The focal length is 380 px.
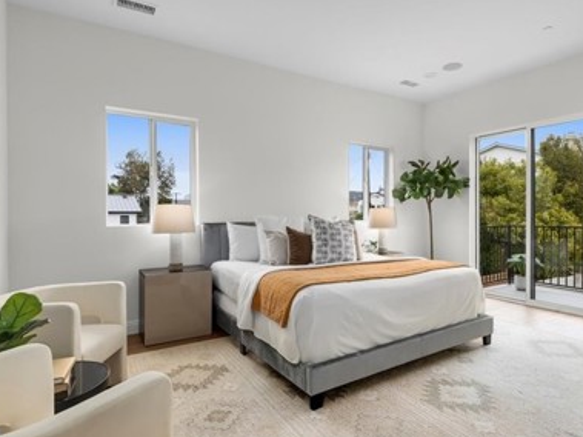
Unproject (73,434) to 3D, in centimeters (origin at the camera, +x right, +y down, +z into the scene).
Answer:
(-45, 46, 85)

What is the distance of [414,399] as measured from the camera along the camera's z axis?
2.34 meters

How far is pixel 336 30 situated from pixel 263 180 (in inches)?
72.2

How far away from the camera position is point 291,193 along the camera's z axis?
190 inches

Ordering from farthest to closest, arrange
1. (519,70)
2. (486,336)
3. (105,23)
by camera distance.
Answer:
(519,70), (105,23), (486,336)

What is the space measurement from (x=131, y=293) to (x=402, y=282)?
2.71 metres

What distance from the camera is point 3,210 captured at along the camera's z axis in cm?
328

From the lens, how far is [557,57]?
406 cm

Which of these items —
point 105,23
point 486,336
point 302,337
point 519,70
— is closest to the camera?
point 302,337

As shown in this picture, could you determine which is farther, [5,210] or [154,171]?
[154,171]

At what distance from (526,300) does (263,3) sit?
14.8 ft

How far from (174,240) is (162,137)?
3.81 ft

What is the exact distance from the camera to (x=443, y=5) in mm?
3140

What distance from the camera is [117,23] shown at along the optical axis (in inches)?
148

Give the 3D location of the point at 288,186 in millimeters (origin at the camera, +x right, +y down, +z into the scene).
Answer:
(-10, -393, 4801)

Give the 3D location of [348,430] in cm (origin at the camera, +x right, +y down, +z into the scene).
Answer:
(32, 115, 205)

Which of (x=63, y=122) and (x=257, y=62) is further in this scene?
(x=257, y=62)

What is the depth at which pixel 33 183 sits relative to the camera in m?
3.58

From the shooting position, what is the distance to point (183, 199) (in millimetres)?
4294

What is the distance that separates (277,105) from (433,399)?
12.0 feet

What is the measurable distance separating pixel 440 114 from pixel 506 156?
124 centimetres

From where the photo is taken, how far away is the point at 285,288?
8.31 feet

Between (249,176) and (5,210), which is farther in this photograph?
(249,176)
